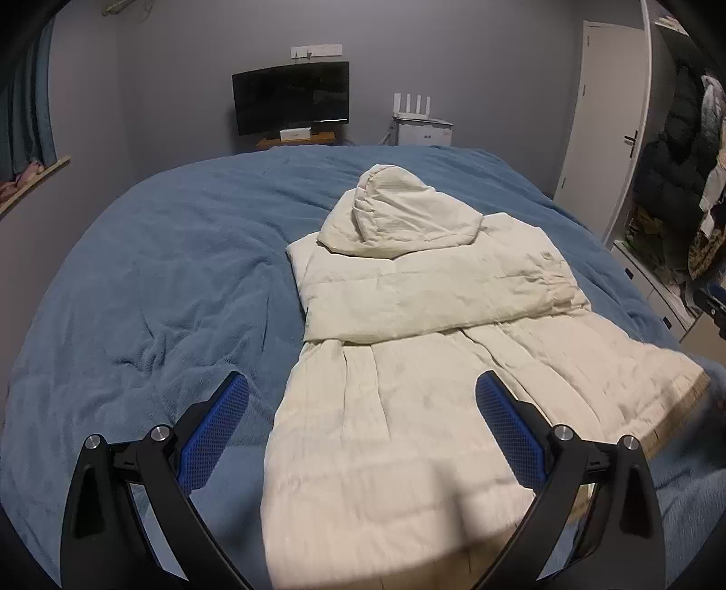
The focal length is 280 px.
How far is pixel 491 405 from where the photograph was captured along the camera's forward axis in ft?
0.307

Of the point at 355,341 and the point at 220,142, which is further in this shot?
the point at 220,142

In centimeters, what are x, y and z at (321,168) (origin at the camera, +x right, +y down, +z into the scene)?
(-14.3, -41.4, 82.1)

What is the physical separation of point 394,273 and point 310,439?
0.276 meters

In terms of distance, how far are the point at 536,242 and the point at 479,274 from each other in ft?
0.686

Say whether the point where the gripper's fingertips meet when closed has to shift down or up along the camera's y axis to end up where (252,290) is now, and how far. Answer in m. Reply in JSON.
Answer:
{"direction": "up", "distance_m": 0.046}

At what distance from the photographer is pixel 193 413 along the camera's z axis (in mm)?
75

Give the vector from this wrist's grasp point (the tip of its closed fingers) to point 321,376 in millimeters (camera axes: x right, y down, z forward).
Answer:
(-46, 47, 150)

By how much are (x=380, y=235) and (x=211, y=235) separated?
0.368 m

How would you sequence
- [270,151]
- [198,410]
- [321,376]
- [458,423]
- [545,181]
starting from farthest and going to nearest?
[545,181] → [270,151] → [321,376] → [458,423] → [198,410]

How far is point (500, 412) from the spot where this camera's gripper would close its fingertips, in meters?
0.066

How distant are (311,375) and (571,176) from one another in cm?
288.5

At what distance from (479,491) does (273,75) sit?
6.619ft

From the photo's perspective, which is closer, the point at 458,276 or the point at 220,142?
the point at 458,276

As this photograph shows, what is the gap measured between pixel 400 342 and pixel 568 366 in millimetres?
209

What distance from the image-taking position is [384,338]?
0.347 meters

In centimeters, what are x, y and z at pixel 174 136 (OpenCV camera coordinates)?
(-146.9, -122.8, 149.2)

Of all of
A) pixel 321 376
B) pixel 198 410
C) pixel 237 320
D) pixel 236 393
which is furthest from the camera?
pixel 237 320

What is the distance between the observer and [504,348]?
0.301m

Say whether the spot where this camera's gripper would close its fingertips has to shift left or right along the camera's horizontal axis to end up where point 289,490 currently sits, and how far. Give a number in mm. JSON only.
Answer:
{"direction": "left", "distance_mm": 43}

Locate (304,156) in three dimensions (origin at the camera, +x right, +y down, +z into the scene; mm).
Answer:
(-227, -518, 917)

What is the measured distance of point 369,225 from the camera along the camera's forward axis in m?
0.474

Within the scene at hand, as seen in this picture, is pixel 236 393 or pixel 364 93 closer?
pixel 236 393

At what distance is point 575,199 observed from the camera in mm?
1932

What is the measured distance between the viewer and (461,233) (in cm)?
49.8

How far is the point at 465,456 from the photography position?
0.484 feet

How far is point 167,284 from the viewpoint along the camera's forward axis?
43.0 cm
